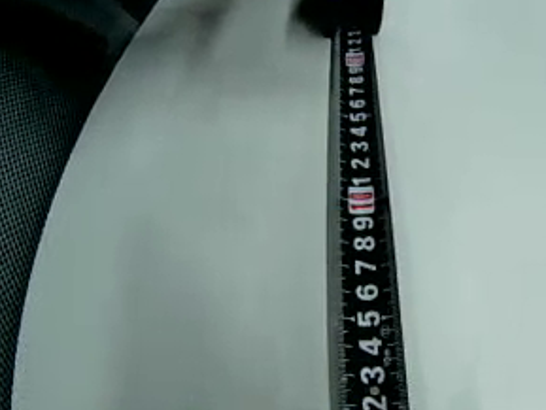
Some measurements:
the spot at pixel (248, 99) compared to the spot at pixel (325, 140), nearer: the spot at pixel (325, 140)
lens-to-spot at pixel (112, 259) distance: 19.2cm
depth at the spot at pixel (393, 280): 13.5cm
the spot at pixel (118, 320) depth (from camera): 17.2cm
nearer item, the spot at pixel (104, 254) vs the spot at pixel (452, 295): the spot at pixel (452, 295)
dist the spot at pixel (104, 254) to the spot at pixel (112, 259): 0.7cm
